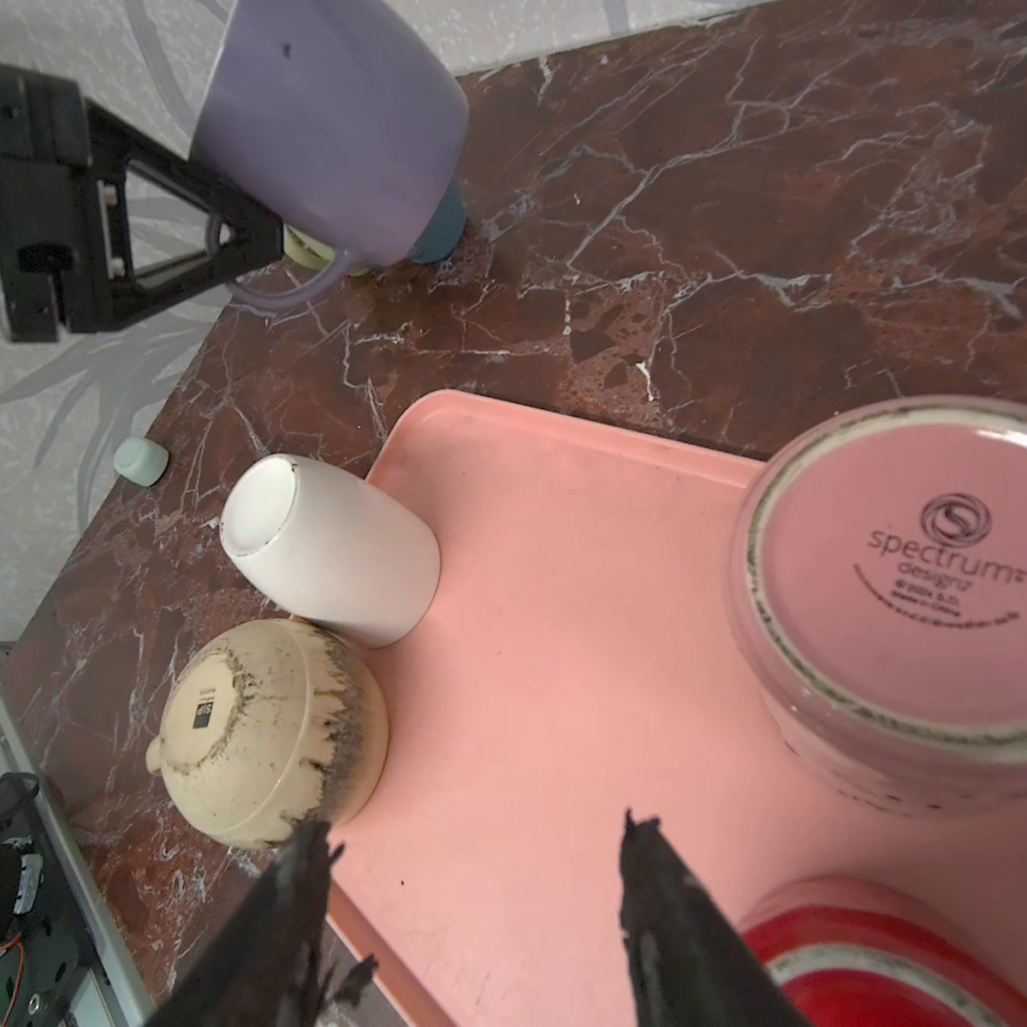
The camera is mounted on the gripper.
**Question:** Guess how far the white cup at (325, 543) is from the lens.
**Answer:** It's 10.9 inches away.

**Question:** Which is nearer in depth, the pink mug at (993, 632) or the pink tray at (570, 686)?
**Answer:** The pink mug is the nearer one.

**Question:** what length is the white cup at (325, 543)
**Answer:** Around 4.6 inches, longest side.

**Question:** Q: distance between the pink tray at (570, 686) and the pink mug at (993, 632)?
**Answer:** Approximately 6.9 inches.

